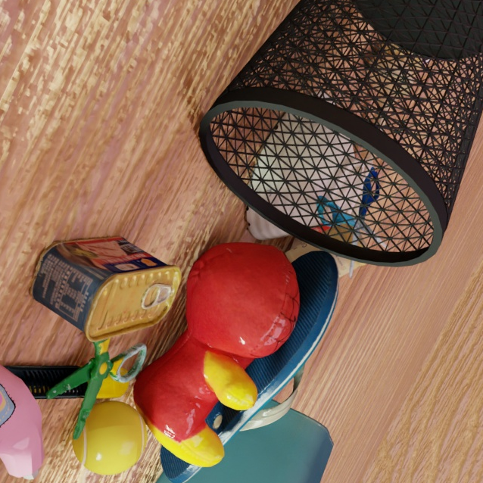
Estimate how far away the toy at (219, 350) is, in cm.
66.9
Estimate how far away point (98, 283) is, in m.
0.491
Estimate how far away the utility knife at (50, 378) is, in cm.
56.0
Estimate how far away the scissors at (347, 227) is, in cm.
73.1
